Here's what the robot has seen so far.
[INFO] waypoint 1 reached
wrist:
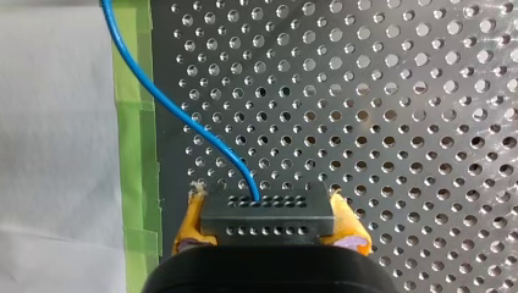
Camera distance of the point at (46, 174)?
roughly 15.7 inches
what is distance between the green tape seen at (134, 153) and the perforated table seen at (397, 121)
roughly 9.2 inches
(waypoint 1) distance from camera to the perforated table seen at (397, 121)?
roughly 10.9 inches
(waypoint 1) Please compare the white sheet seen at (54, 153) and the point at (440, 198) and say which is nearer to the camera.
the point at (440, 198)
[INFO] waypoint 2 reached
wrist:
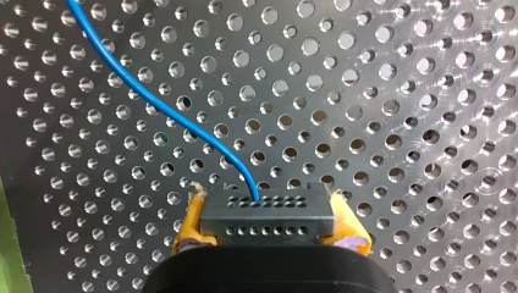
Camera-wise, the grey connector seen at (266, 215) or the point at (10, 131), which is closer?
the grey connector seen at (266, 215)
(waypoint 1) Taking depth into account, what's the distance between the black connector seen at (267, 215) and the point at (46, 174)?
roughly 14.3 inches
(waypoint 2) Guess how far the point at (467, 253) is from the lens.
roughly 8.8 inches
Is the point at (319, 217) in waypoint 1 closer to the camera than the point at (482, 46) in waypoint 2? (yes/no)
yes
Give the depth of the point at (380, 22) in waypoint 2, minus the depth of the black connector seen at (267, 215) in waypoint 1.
3.1 inches
